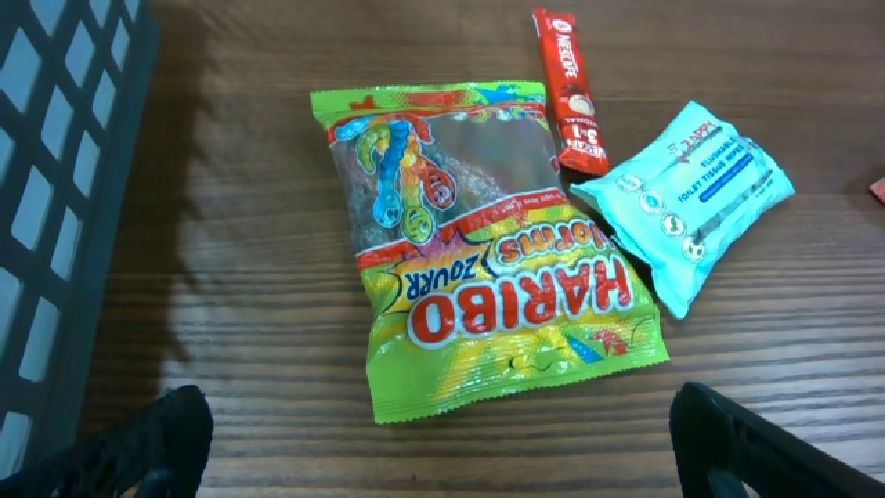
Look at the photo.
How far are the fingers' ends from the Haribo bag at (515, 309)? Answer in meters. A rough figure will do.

0.11 meters

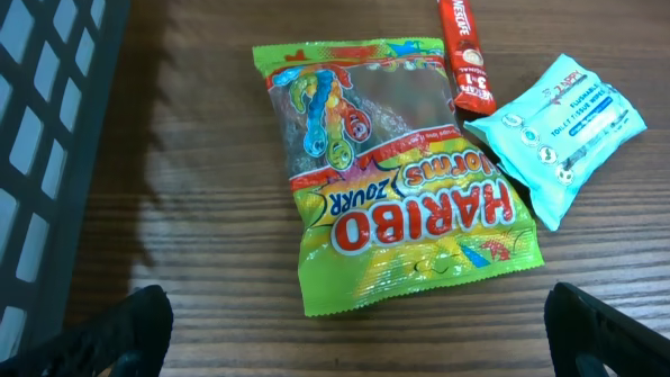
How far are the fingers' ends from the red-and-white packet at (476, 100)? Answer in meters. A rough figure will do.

0.20 meters

